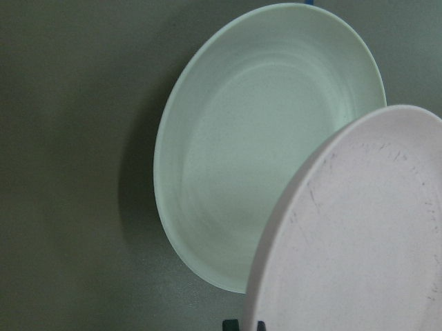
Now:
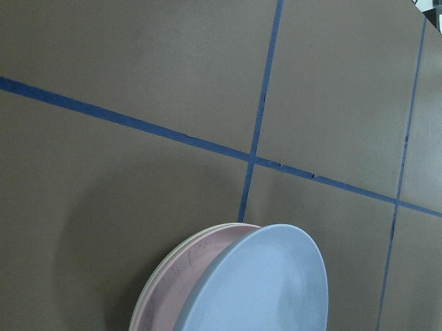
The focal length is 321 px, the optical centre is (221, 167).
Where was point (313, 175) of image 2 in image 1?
out of view
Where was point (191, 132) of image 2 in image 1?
out of view
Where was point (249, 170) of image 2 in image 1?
out of view
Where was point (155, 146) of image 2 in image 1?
out of view
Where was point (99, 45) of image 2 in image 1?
out of view
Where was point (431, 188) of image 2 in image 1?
out of view
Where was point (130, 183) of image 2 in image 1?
out of view
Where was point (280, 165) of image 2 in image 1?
out of view
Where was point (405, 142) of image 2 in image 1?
out of view
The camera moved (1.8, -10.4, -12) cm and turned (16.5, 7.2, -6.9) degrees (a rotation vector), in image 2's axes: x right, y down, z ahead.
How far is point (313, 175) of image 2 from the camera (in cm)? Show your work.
Match in image 1: out of view, so can't triangulate
Depth by eye ≈ 48.4 cm
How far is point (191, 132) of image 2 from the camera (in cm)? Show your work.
Match in image 1: out of view, so can't triangulate
Depth by eye ≈ 35.8 cm
